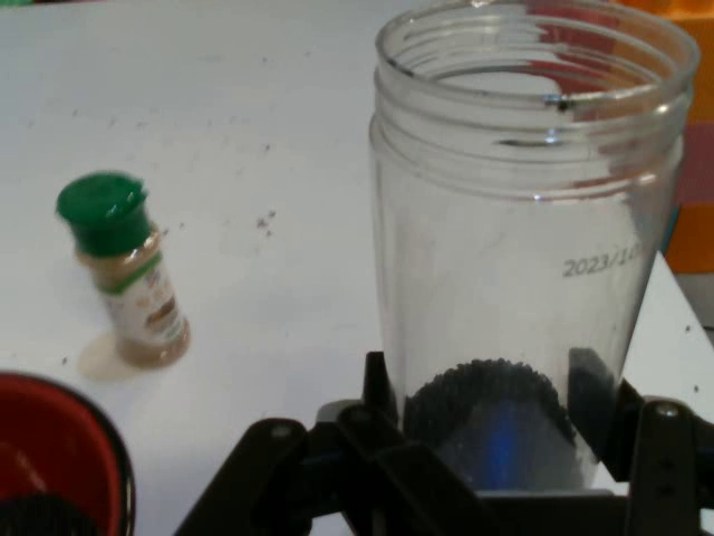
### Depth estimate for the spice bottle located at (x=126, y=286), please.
Around 314 mm.

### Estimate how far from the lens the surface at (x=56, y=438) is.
Around 276 mm.

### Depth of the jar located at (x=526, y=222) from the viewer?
Around 114 mm.

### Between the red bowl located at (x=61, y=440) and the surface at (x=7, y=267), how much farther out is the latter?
Around 148 mm.

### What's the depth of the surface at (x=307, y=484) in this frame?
Around 138 mm.

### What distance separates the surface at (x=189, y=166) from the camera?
Around 496 mm.

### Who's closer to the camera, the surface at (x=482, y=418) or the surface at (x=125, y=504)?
The surface at (x=482, y=418).

